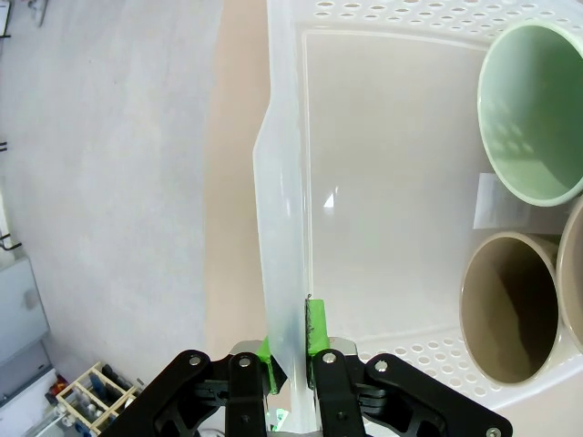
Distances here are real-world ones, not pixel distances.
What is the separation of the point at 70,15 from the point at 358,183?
2.246m

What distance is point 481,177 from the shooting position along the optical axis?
8.95 inches

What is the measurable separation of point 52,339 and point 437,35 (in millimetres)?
4473

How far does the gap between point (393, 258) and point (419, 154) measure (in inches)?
3.30

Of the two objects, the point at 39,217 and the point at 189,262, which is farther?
the point at 39,217

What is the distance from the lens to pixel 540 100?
159mm

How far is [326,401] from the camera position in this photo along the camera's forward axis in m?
0.082

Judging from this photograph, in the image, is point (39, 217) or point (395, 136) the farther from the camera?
point (39, 217)

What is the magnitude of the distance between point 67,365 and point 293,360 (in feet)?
14.796

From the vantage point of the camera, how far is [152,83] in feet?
4.471

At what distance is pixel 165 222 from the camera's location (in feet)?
5.263

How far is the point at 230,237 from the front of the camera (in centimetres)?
34.1

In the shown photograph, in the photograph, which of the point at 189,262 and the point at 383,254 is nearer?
the point at 383,254

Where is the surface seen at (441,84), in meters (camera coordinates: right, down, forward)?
(0.112, -0.103, 0.213)

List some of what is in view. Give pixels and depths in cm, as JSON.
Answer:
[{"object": "mint cup", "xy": [536, 113], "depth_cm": 16.4}, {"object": "tan cup", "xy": [510, 305], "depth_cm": 18.5}]

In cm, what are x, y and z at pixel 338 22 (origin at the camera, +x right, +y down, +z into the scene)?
(3.2, -13.4, 19.1)

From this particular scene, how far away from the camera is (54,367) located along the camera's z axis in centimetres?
358.0

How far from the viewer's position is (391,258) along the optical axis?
253 mm
